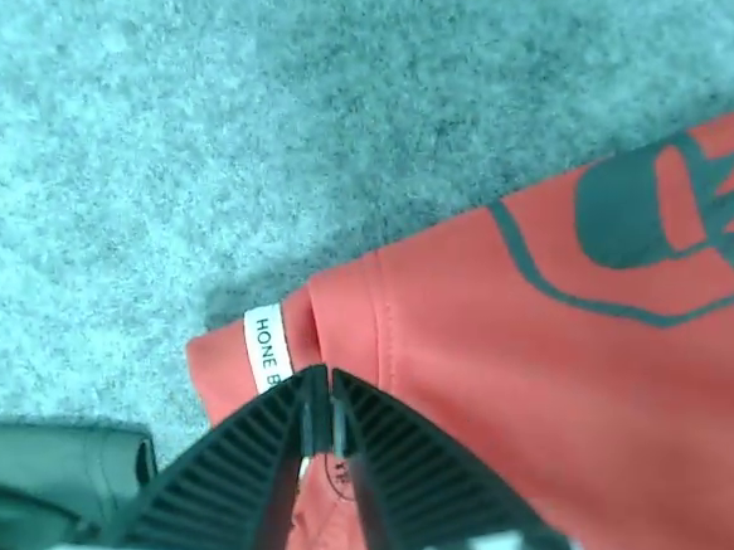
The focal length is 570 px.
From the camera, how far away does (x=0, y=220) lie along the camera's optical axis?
0.163 m

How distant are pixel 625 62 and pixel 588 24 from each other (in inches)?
0.54

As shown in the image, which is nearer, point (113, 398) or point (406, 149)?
point (406, 149)

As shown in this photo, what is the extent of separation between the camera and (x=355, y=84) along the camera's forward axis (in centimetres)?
15.1

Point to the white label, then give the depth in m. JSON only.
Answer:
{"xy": [267, 349], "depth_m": 0.150}

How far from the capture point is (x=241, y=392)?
0.501 feet

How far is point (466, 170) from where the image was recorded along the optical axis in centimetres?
15.7

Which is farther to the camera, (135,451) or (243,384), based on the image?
(135,451)

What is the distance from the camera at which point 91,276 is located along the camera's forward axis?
6.55 inches

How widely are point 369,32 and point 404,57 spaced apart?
0.011 m

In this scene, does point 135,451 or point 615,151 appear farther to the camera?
point 135,451

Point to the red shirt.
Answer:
[529, 398]

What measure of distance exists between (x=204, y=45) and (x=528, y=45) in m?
0.083

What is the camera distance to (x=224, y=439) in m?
0.101

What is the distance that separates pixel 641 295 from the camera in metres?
0.152

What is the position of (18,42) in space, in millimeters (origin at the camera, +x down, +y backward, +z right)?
(-61, -149, -91)

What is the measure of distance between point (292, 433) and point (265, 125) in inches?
3.36

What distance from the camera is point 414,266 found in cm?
15.1

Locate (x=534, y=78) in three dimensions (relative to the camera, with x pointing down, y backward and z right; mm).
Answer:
(-51, -150, 44)
